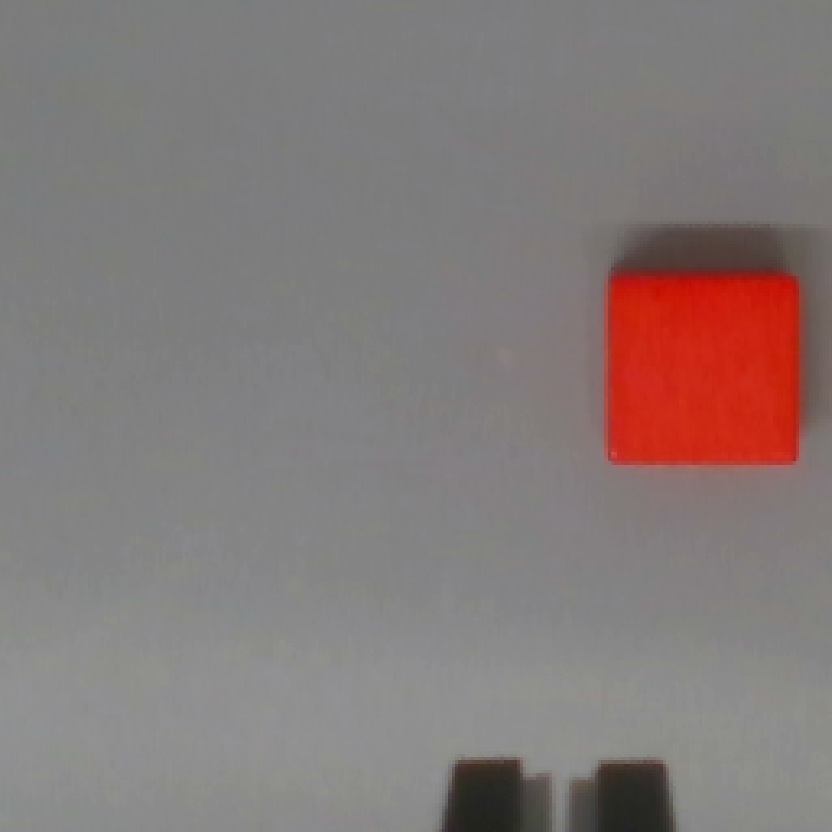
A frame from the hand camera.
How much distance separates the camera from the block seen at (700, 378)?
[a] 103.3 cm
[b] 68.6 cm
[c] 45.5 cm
c
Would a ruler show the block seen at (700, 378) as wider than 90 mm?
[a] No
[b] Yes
a
